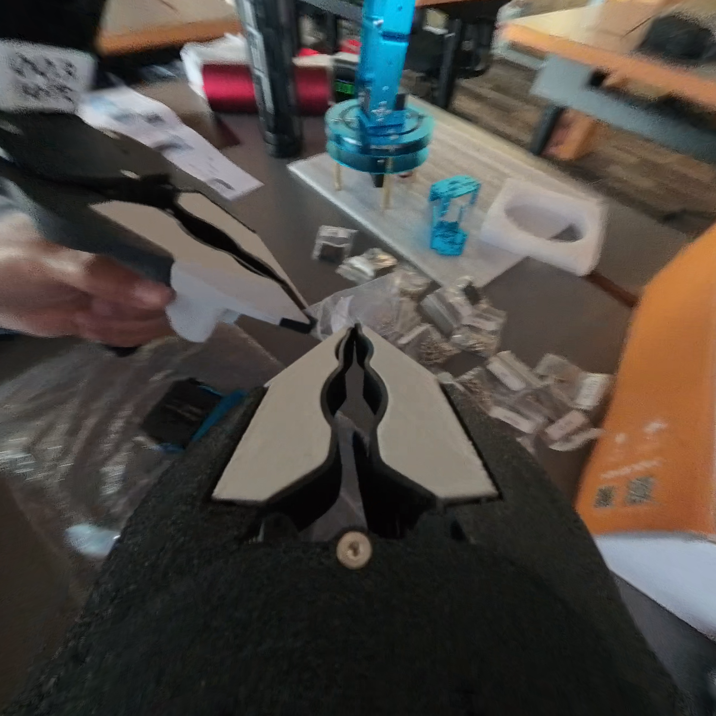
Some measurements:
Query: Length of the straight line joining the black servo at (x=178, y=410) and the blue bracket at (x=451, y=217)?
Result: 35.3 centimetres.
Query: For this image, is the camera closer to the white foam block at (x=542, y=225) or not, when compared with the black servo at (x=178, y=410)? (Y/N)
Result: N.
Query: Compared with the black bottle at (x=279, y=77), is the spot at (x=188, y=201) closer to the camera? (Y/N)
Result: Y.
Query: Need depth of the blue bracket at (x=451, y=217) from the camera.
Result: 36.6 centimetres.
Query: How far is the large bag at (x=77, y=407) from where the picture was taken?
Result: 22.3 centimetres.
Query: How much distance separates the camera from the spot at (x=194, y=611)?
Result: 4.5 centimetres.
